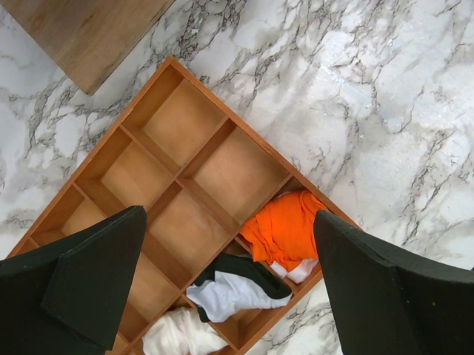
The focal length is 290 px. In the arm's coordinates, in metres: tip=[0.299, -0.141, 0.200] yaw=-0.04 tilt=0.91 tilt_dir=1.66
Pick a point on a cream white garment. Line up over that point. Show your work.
Cream white garment: pixel (178, 333)
Going straight down, the gripper lands at: (259, 201)
Error right in the picture ≈ -0.083 m
Error up in the picture ≈ -0.140 m
Picture right, in the arm's axes = (cos(yaw), sin(yaw)) = (cos(-0.04), sin(-0.04)) = (0.999, -0.040)
Picture up, in the arm's axes = (-sin(yaw), cos(yaw)) = (0.040, 0.999)
Move = error right × picture right + error up × picture up = -0.083 × (0.999, -0.040) + (-0.140) × (0.040, 0.999) = (-0.089, -0.137) m
Target = tip + move = (0.299, -0.141) + (-0.089, -0.137) = (0.210, -0.278) m
Length of the move = √((-0.089)² + (-0.137)²) = 0.163 m
Lined up to begin with (within 0.02 m)? 0.163 ≥ 0.02, so no
